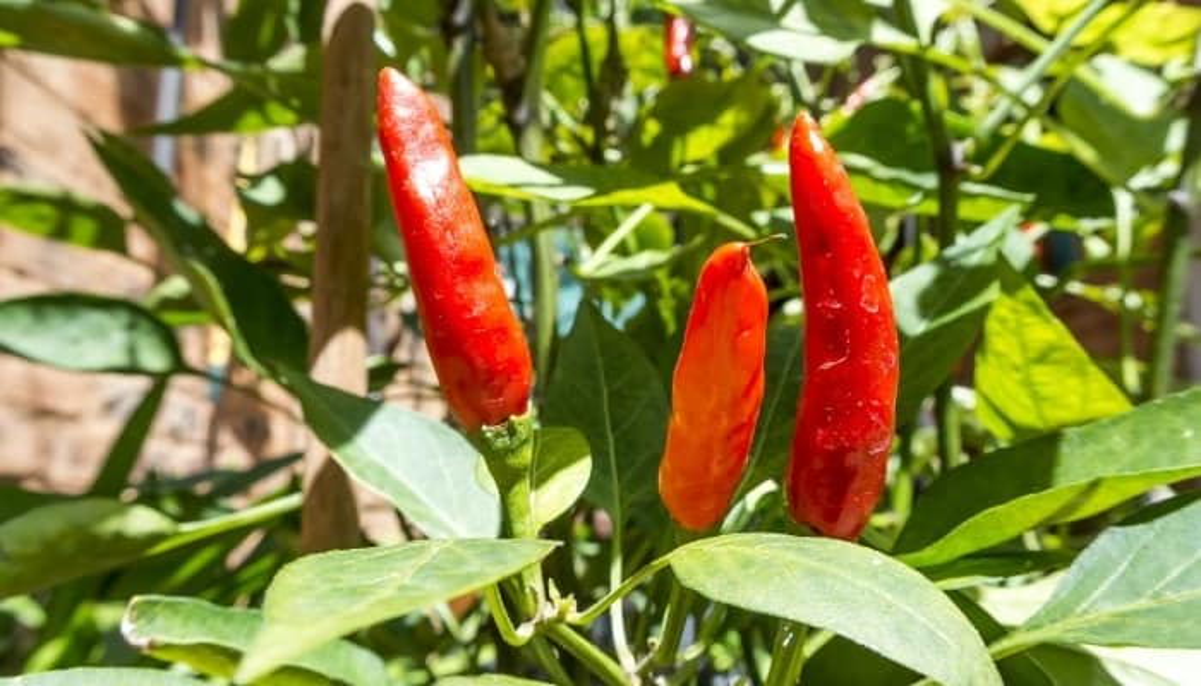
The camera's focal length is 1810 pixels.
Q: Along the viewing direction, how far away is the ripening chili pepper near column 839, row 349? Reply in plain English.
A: That's 31.0 centimeters.
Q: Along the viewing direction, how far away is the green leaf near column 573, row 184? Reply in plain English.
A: That's 41.7 centimeters.
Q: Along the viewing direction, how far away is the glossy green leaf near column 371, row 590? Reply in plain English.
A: That's 25.7 centimeters.
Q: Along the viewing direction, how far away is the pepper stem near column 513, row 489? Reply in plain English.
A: That's 33.0 centimeters.
